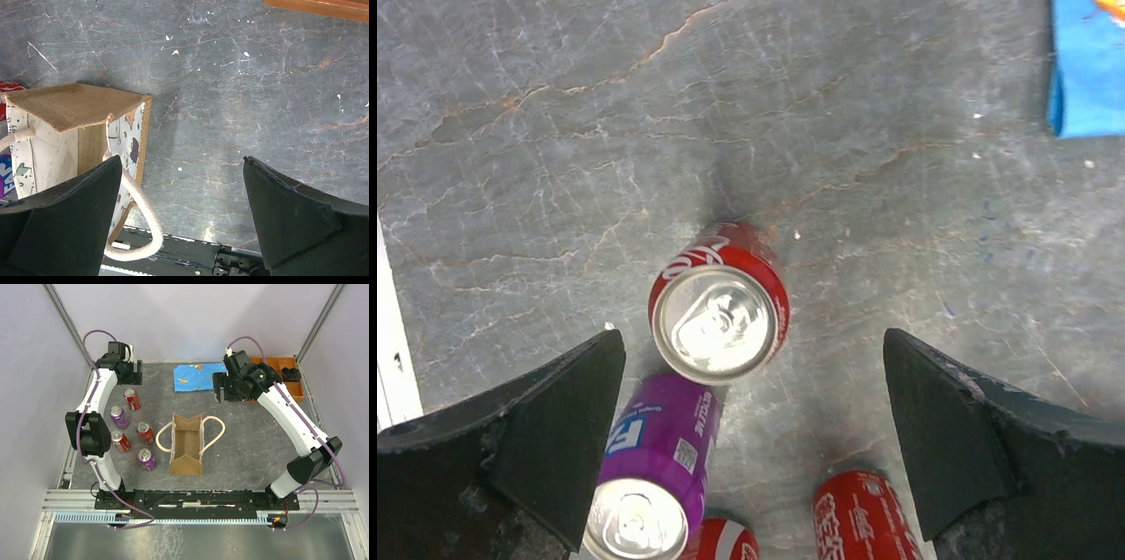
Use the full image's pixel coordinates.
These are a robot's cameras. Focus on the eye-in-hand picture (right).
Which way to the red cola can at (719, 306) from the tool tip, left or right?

Left

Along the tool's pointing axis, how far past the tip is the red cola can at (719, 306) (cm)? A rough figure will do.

3 centimetres

